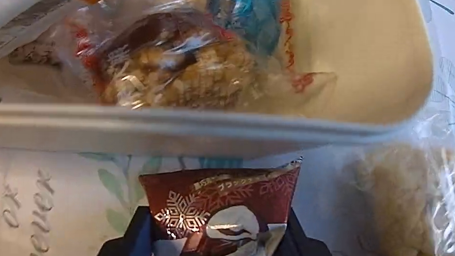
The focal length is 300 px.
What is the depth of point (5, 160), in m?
0.107
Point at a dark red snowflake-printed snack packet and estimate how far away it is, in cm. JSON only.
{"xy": [213, 217], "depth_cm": 9.7}
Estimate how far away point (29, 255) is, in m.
0.101
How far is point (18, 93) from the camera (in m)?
0.109
